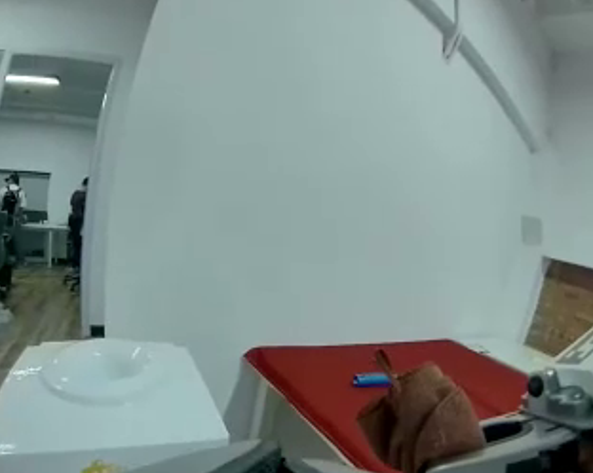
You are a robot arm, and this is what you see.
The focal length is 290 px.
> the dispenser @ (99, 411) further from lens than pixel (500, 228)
no
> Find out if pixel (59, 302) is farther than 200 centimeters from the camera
yes
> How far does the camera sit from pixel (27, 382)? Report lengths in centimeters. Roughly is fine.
26
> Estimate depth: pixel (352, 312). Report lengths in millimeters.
983
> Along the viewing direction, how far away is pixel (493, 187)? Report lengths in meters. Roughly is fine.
1.47
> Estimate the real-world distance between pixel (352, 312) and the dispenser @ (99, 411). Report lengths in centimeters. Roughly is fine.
85
